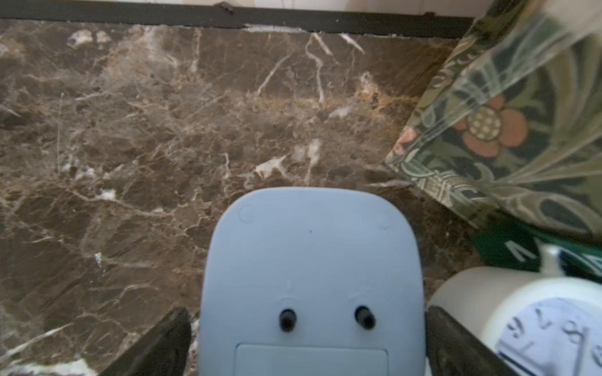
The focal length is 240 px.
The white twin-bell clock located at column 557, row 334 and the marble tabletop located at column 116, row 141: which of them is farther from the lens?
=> the marble tabletop
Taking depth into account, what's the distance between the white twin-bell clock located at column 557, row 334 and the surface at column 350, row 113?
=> about 136mm
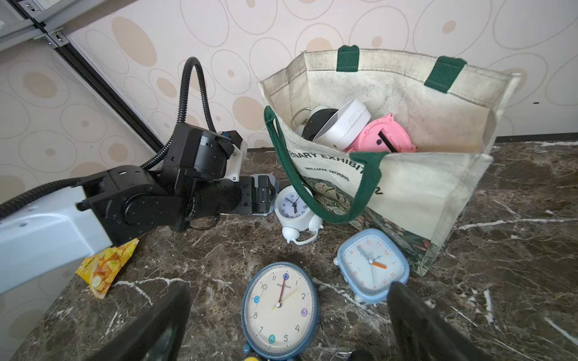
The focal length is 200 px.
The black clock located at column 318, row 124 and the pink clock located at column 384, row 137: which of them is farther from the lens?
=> the black clock
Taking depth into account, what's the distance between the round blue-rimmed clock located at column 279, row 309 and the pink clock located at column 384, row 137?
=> about 306mm
